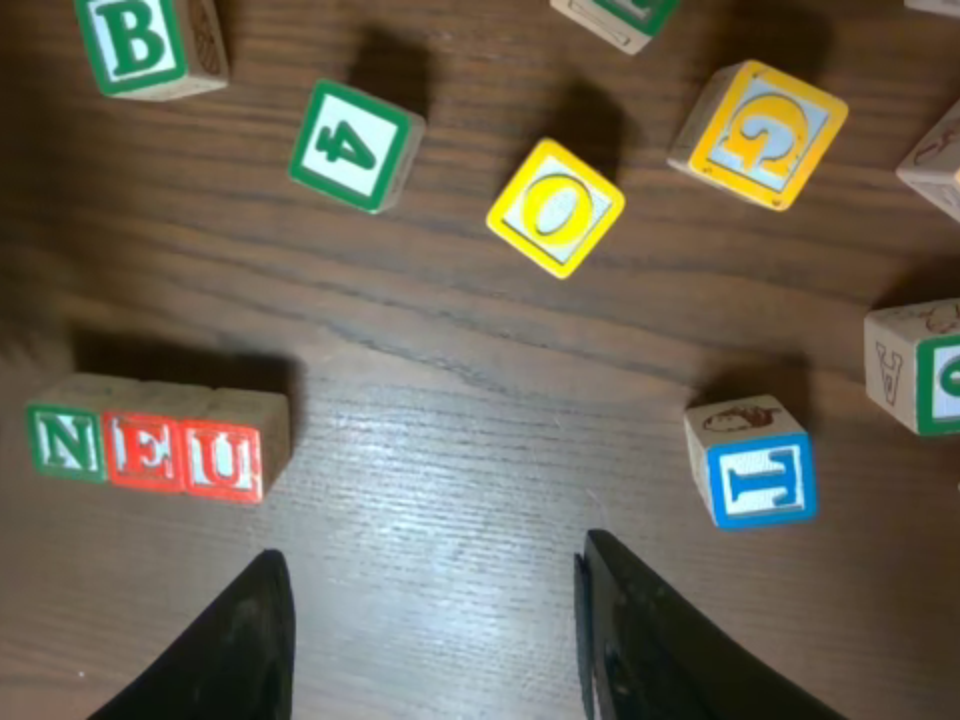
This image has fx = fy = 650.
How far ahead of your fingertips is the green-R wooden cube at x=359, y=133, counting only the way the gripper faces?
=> Still 12.4 cm.
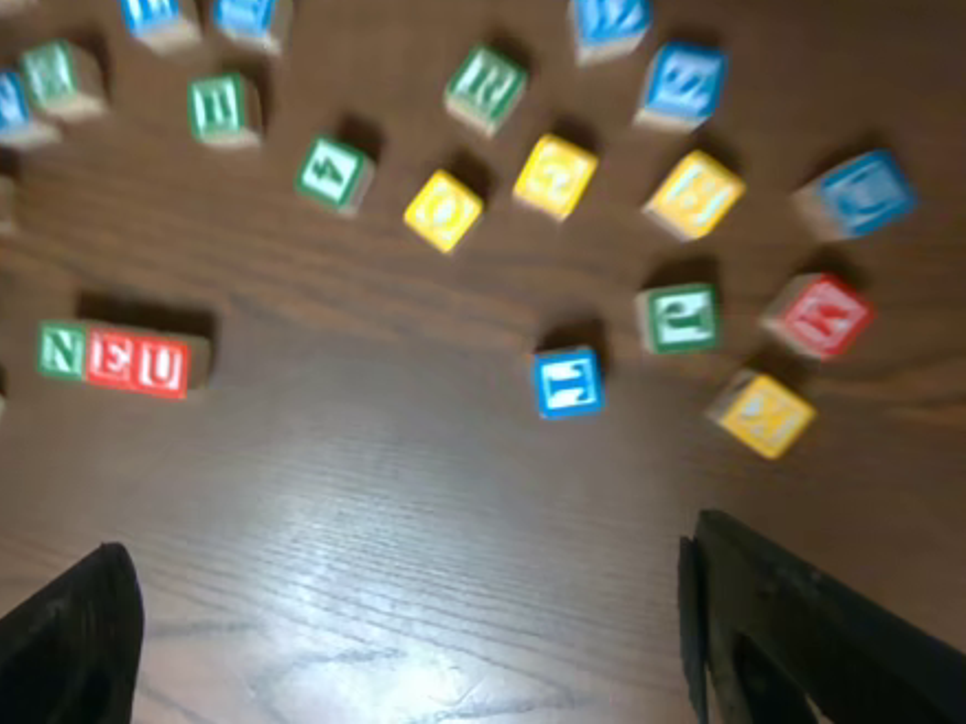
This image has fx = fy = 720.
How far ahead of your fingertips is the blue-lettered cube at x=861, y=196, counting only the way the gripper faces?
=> Still 24.9 cm.
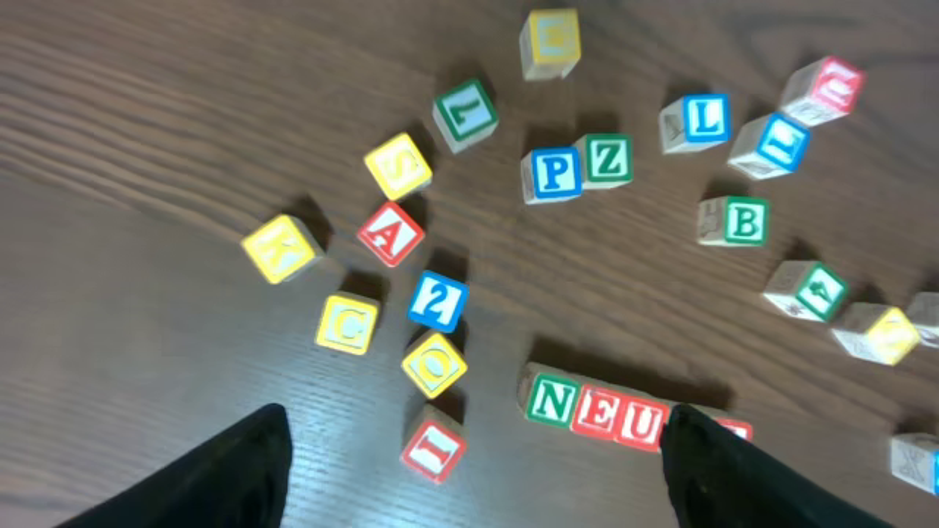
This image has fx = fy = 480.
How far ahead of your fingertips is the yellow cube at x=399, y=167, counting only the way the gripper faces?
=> Still 20.6 cm.
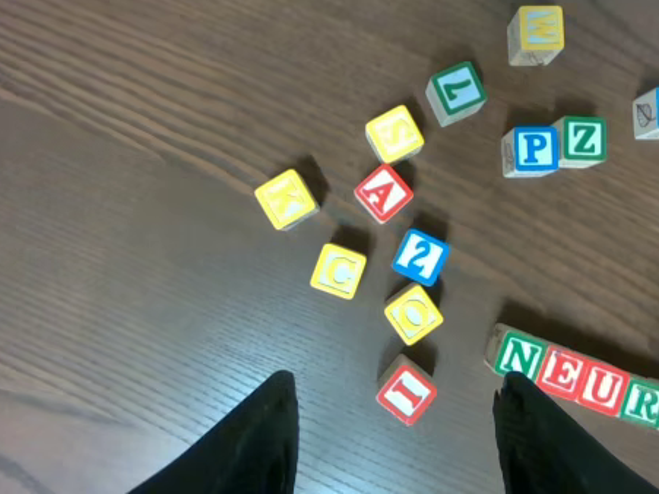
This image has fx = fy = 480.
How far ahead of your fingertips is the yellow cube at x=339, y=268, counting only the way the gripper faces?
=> Still 19.7 cm.
